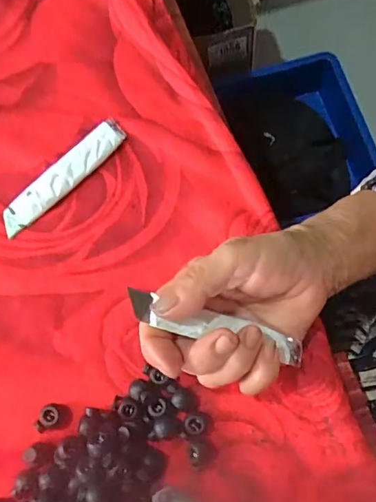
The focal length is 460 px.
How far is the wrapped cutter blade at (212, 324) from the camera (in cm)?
27.4
